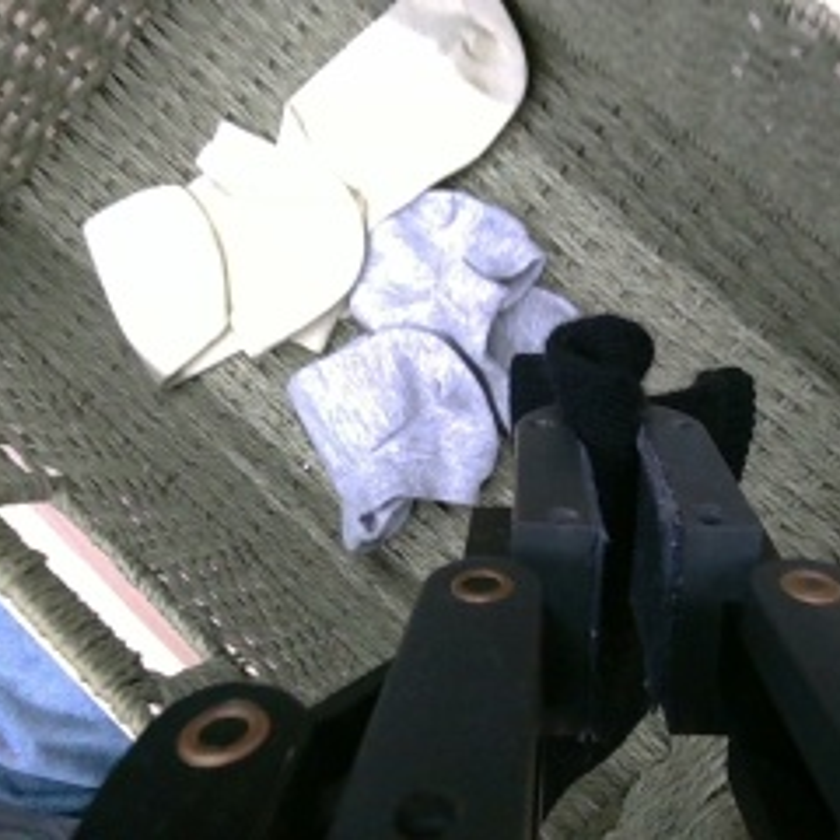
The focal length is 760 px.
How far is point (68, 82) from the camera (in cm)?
31.9
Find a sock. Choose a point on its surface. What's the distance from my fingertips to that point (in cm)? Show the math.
Where the fingertips would meet: pixel (598, 464), depth ≈ 11.2 cm
Sock: pixel (393, 404), depth ≈ 28.7 cm
Forward = object depth - fingertip depth = 28.7 - 11.2 = 17.5 cm
Right of the fingertips ≈ -6.3 cm
Down from the fingertips ≈ -1.2 cm
Total distance = sqrt(forward^2 + right^2 + down^2) = sqrt(17.5^2 + (-6.3)^2 + (-1.2)^2) = 18.6 cm
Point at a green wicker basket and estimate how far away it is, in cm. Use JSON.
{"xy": [771, 204], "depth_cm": 29.3}
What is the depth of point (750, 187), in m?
0.294
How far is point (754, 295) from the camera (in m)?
0.294
